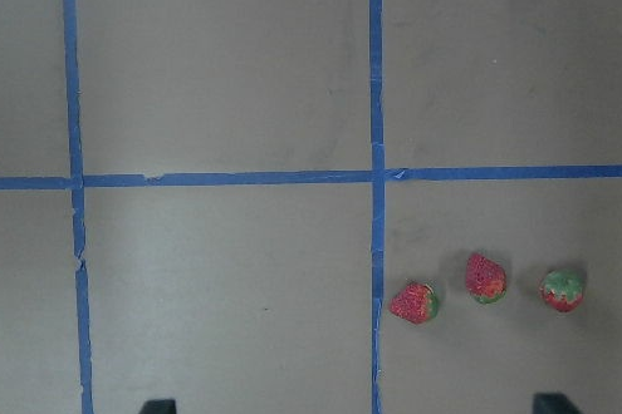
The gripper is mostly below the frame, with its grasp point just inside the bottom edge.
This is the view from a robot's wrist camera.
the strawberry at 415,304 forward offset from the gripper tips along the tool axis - 29.0 centimetres
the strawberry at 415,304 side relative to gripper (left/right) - right
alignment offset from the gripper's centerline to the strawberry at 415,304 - 6.9 centimetres to the right, then 5.4 centimetres down
